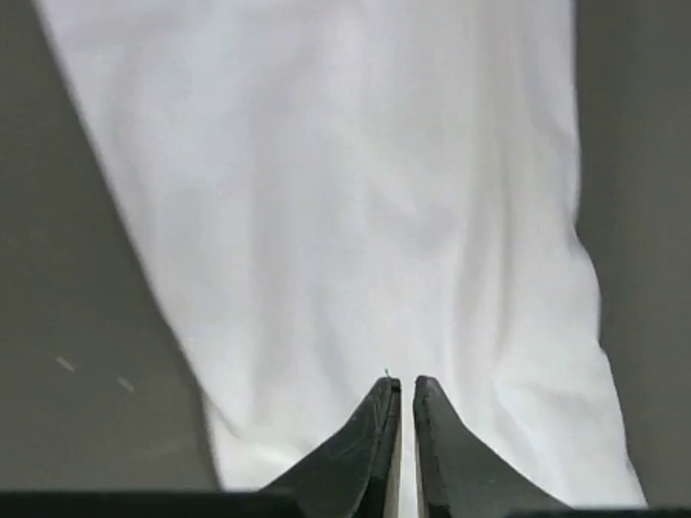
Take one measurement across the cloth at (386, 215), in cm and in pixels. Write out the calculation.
True span ≈ 18.6 cm
Edge pixels: (137, 248), (577, 190)
Apparent span = sqrt((577 - 137)^2 + (248 - 190)^2) = 444 px
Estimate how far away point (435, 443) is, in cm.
9.9
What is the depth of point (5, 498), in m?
0.035
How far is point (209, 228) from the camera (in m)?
0.213
